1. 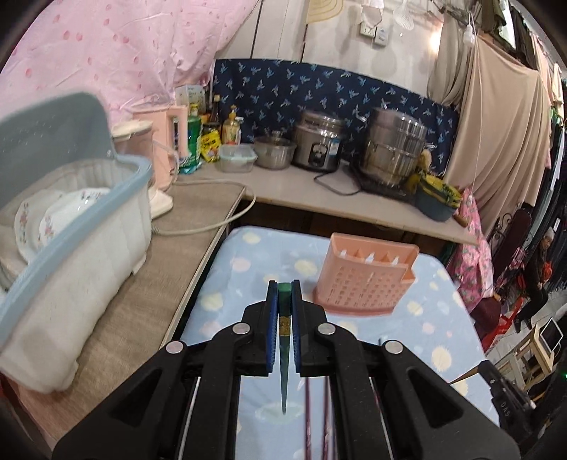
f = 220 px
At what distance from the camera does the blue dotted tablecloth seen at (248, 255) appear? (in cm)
Approximately 51.2 centimeters
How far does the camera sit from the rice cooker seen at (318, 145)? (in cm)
Approximately 87.4 centimeters
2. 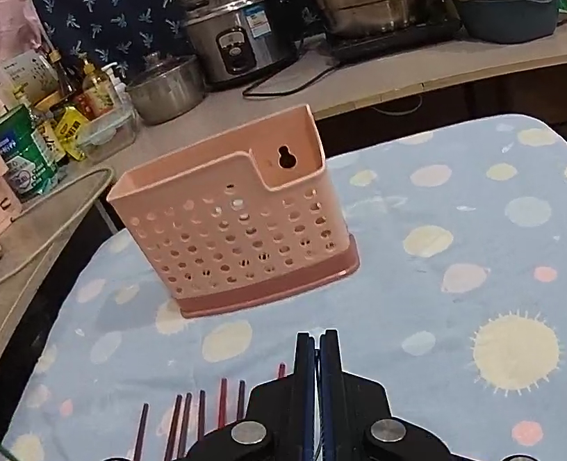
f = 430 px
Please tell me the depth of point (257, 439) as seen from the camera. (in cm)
Approximately 7.4 centimeters
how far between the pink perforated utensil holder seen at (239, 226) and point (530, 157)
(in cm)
Approximately 33.3 centimeters
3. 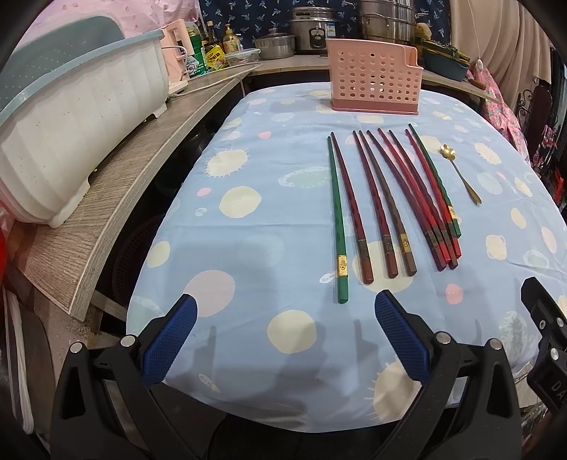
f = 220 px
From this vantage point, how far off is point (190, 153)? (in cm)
Approximately 53.6 centimeters
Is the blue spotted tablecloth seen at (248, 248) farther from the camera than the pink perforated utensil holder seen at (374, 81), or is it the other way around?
The pink perforated utensil holder
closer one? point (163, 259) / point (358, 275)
Point (358, 275)
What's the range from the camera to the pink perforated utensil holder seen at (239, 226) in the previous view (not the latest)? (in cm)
Approximately 35.9 centimeters
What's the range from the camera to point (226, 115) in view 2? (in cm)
Approximately 82.8 centimeters
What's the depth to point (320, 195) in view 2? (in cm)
Approximately 35.0 centimeters
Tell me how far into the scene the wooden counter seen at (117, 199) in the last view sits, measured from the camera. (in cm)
Approximately 17.9 centimeters
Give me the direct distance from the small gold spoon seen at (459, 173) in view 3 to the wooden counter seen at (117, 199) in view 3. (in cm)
Approximately 42.7 centimeters
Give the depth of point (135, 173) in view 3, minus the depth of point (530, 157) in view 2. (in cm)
-22.5 centimeters
